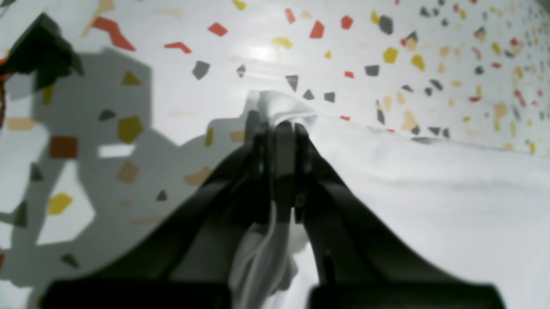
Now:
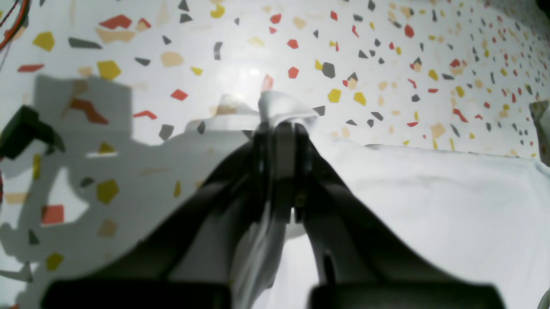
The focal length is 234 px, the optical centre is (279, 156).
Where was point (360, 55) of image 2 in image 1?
[422, 12]
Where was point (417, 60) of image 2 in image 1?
[482, 29]
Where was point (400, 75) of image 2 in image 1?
[464, 42]
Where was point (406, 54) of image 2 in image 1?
[471, 19]
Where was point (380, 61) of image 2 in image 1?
[444, 22]
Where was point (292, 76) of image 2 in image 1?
[345, 26]
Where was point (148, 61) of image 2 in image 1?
out of view
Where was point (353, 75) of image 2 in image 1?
[413, 35]
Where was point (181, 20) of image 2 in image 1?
out of view
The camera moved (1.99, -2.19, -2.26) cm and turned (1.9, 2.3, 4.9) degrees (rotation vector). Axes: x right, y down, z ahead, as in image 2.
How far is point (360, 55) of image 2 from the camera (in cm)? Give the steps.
Match in image 1: (422, 12)
Lens distortion: small
With the camera's turn undone = (422, 12) rotated by (-1.9, -2.3, -4.9) degrees = (395, 15)
Parallax in y = 15 − 55 = -40 px
Pixels from centre = 15 − 156 = -141 px
Depth = (focal length × move down − pixels from centre × move ahead) ÷ parallax = (234 × (-2.19) − (-141) × (-2.26)) ÷ (-40) = (-512.46 − 318.66) ÷ (-40) = -831.12 ÷ (-40) = 20.8 cm
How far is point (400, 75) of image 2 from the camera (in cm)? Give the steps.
Match in image 1: (464, 42)
Lens distortion: small
With the camera's turn undone = (464, 42) rotated by (-1.9, -2.3, -4.9) degrees = (437, 40)
Parallax in x = 437 − 400 = 37 px
Pixels from centre = 437 − 279 = 158 px
Depth = (focal length × move right − pixels from centre × move ahead) ÷ parallax = (234 × 1.99 − 158 × (-2.26)) ÷ 37 = (465.66 − (-357.08)) ÷ 37 = 822.74 ÷ 37 = 22.2 cm
